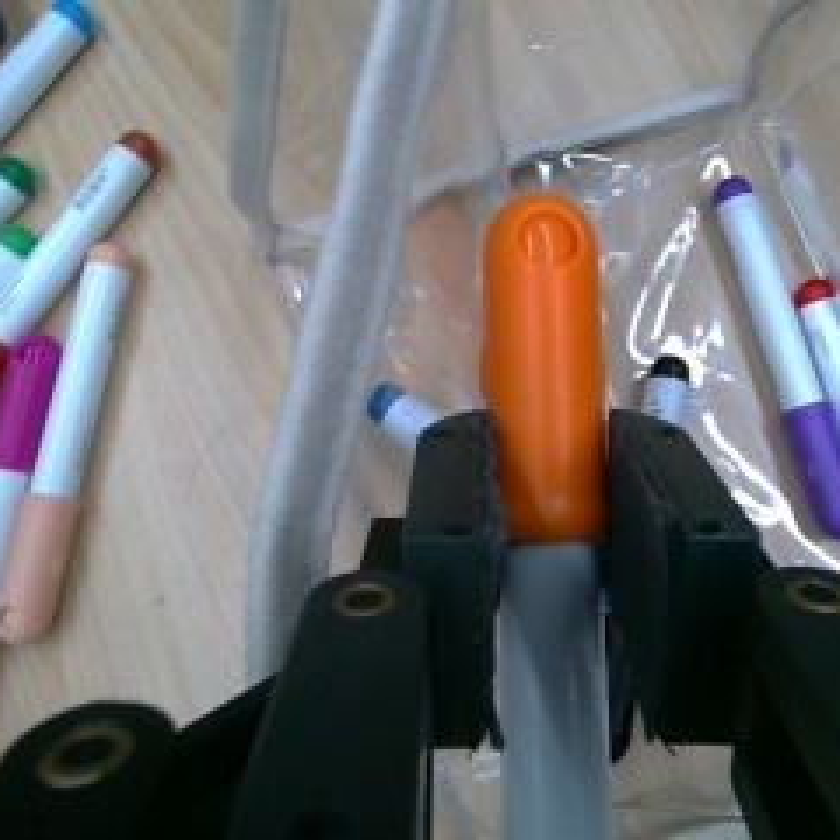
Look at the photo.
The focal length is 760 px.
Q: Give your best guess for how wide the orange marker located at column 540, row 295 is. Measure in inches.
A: A grasp on the orange marker located at column 540, row 295 requires a jaw opening of about 0.8in.
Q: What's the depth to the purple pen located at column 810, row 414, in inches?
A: From the viewpoint of this photo, the purple pen located at column 810, row 414 is 10.2in away.
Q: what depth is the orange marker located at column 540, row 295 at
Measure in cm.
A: From the viewpoint of this photo, the orange marker located at column 540, row 295 is 12.4cm away.
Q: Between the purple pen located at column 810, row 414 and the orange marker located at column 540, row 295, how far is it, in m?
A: The vector from the orange marker located at column 540, row 295 to the purple pen located at column 810, row 414 has a length of 0.172m.
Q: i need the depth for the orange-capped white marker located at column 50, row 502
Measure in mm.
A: From the viewpoint of this photo, the orange-capped white marker located at column 50, row 502 is 241mm away.
